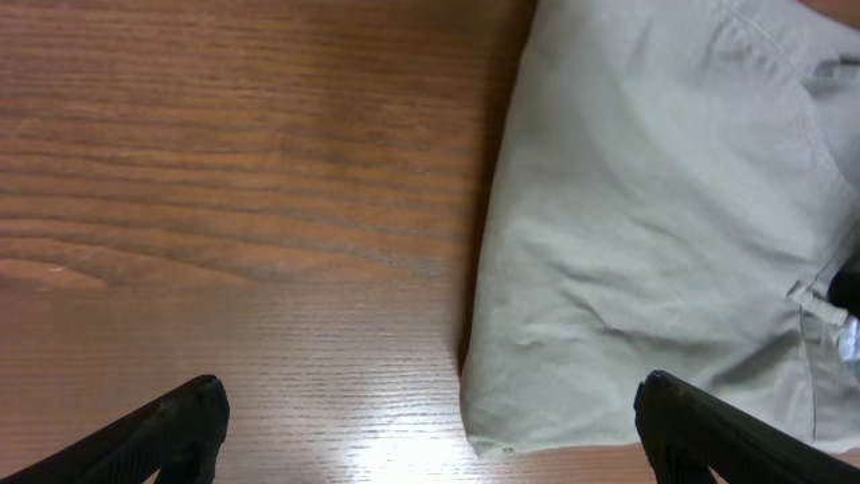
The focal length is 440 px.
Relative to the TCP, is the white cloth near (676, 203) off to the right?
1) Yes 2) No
1
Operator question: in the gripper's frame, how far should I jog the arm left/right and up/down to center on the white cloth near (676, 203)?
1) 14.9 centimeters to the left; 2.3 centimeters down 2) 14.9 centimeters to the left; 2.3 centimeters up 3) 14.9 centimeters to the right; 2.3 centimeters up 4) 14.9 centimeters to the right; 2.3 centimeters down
4
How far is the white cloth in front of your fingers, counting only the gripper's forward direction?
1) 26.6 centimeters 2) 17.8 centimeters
2
